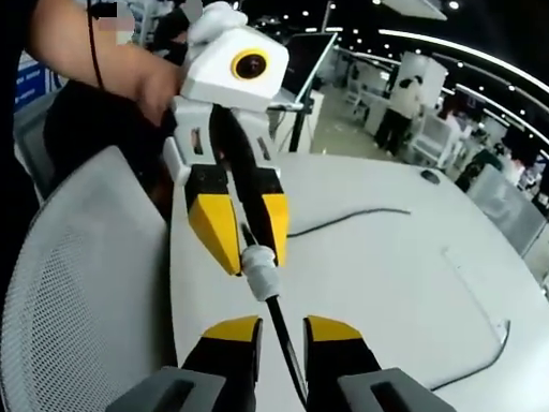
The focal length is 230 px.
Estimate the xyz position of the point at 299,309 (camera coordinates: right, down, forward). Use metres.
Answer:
(0.034, 0.140, 0.284)

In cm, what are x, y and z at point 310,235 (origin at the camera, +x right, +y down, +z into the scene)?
(6.5, 5.3, 40.6)

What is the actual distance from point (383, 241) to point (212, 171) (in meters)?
0.408

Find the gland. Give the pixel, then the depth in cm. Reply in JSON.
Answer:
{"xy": [256, 269], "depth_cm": 11.5}

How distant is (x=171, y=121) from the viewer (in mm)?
138

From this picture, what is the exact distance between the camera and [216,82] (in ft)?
0.438

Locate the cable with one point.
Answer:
[275, 311]

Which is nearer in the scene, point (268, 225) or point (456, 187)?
point (268, 225)

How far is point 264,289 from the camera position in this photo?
0.357ft

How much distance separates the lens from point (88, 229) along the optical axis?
0.642 feet

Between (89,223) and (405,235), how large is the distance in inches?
23.02

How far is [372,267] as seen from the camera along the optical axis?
14.49 inches

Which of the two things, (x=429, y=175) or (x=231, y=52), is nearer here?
(x=231, y=52)

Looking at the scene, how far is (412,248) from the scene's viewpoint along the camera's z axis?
430 mm

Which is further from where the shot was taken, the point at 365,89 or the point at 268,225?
the point at 365,89

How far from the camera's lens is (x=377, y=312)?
0.294m

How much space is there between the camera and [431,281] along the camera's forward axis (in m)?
0.358

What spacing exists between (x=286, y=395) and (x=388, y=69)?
569.9cm

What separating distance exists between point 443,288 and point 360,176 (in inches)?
15.87
